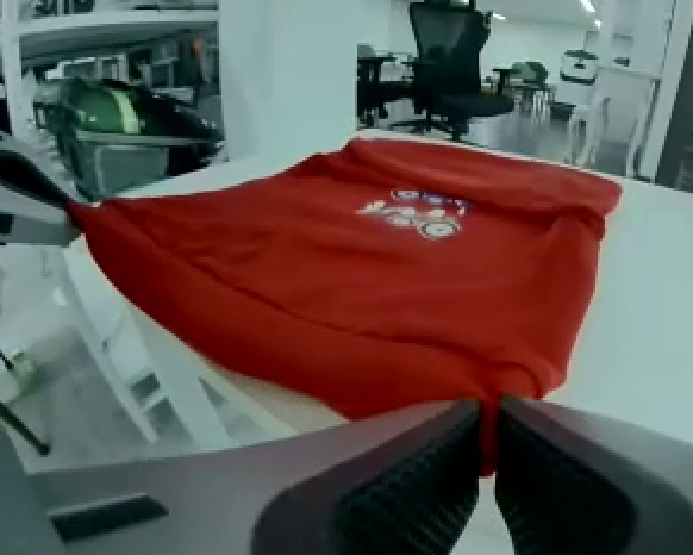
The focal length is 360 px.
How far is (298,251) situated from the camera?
306 mm

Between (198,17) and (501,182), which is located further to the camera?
(198,17)

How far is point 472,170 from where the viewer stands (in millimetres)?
417

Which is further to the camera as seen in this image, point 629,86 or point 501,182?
point 629,86

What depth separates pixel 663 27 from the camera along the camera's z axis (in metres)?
1.39

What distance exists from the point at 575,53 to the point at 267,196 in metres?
5.39

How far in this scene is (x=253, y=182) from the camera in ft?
1.49

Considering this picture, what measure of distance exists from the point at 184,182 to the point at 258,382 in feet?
1.26

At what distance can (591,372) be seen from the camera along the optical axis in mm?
187

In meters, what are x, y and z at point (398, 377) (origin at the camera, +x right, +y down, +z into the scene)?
(0.024, 0.050, 0.180)

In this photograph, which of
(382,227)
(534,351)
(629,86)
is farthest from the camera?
(629,86)

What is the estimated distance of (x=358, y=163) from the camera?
1.498 ft

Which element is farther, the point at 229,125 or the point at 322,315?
the point at 229,125

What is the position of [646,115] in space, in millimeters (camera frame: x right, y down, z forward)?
(1850, -1035, 1576)

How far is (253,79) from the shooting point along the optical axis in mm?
723

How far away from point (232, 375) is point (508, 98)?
2105 millimetres

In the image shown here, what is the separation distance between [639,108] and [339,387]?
255.8 centimetres

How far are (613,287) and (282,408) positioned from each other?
0.879 feet

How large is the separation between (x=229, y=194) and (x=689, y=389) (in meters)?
0.46

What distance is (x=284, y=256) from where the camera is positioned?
0.992ft

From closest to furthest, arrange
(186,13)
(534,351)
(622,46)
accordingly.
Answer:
(534,351) → (186,13) → (622,46)

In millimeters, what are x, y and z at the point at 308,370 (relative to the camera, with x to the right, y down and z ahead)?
(-22, 50, 204)

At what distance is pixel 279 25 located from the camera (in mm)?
640
